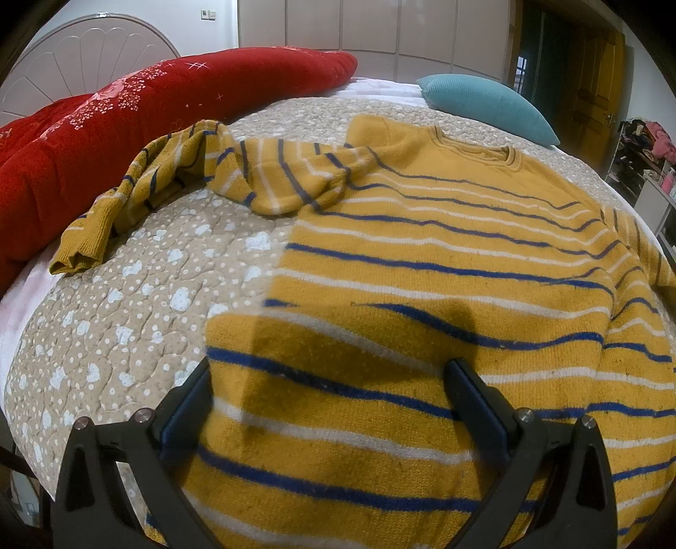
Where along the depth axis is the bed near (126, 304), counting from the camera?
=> It's about 111 millimetres away.
